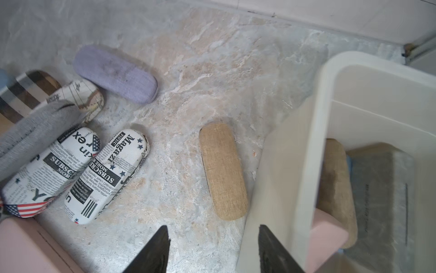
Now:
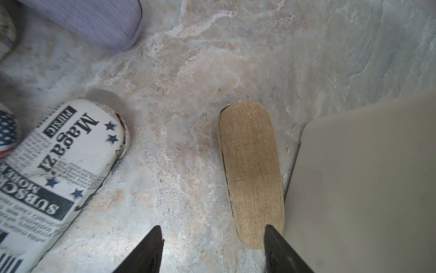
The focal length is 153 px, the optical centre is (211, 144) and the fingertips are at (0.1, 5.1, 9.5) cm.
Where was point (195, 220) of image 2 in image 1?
[187, 200]
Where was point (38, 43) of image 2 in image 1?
[111, 105]
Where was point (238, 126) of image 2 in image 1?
[208, 137]
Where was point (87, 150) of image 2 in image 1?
[128, 152]
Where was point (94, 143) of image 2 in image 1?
[131, 149]
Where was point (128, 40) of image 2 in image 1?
[150, 98]
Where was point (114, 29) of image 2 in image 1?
[144, 95]
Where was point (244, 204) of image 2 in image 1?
[214, 184]
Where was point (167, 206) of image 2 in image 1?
[169, 189]
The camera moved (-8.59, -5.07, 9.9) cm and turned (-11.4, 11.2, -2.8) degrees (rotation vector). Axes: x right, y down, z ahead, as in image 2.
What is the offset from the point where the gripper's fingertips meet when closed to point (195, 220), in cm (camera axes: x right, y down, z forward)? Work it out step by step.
Match in image 1: (187, 200)
Lens distortion: small
Without the rotation = (187, 200) rotated by (11.4, -11.2, 2.8) degrees = (155, 167)
Parallax in y = 167 - 220 = -53 px
Pixels from centre = 167 - 144 = 23 px
Depth = (focal length * move down - pixels from centre * move ahead) / parallax = (153 * (-5.07) - 23 * 9.9) / (-53) = (-775.71 - 227.7) / (-53) = -1003.41 / (-53) = 18.9 cm
Right of the camera: about -2.0 cm
Down from the camera: about 8.7 cm
From the fingertips = (right, down, depth) - fingertips = (-2.0, 8.7, 18.9) - (0.1, 5.1, 9.5) = (-2.1, 3.6, 9.4) cm
Is that point where the fingertips would close? no
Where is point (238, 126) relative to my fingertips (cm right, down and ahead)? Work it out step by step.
Match in image 1: (208, 137)
Lens distortion: small
Without the rotation = (208, 137) rotated by (11.4, -11.2, 2.8) degrees = (178, 104)
Parallax in x = 178 - 238 = -60 px
Pixels from centre = 178 - 211 = -33 px
Depth = (focal length * move right - pixels from centre * move ahead) / parallax = (153 * (-8.59) - (-33) * 9.9) / (-60) = (-1314.27 - (-326.7)) / (-60) = -987.57 / (-60) = 16.5 cm
Right of the camera = (x - centre x) * depth / focal length = (238 - 211) * 16.5 / 153 = 2.9 cm
Down from the camera = (y - centre y) * depth / focal length = (126 - 144) * 16.5 / 153 = -1.9 cm
From the fingertips = (right, down, depth) - fingertips = (2.9, -1.9, 16.5) - (0.1, 5.1, 9.5) = (2.8, -7.0, 7.0) cm
Is that point where the fingertips would close? no
